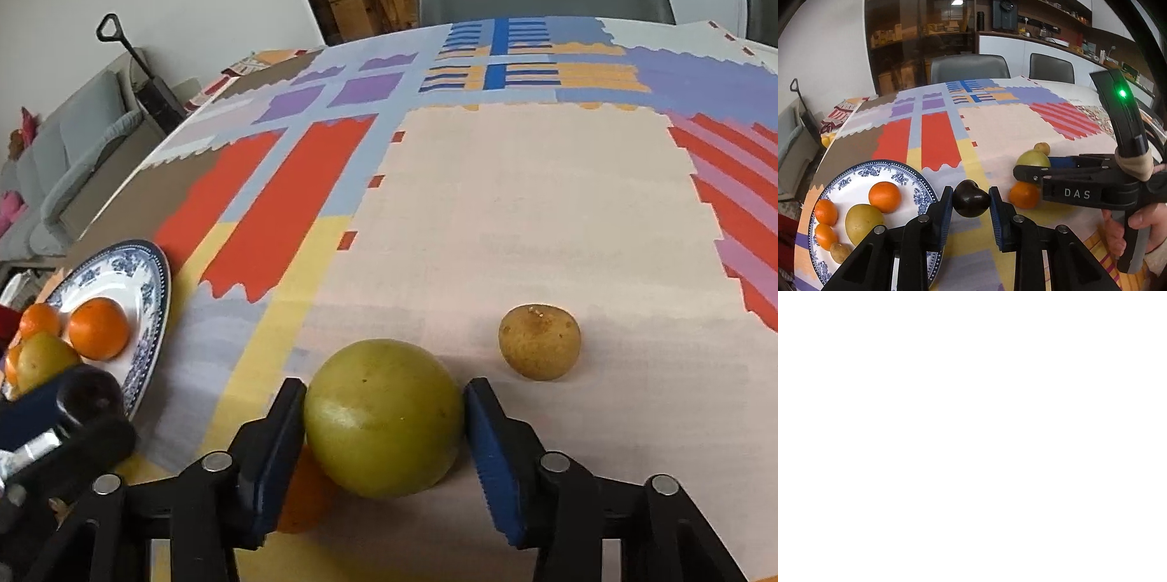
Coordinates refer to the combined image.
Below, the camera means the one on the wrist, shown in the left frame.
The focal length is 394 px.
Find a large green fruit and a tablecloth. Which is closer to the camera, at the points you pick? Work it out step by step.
Large green fruit: pixel (384, 417), depth ≈ 9.3 cm
Tablecloth: pixel (539, 201), depth ≈ 18.1 cm
Comparison: 9.3 < 18.1
Closer: large green fruit
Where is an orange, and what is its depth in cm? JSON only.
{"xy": [303, 499], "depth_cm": 9.9}
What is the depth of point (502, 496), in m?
0.074
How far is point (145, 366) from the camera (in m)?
0.166
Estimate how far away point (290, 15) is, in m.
1.266
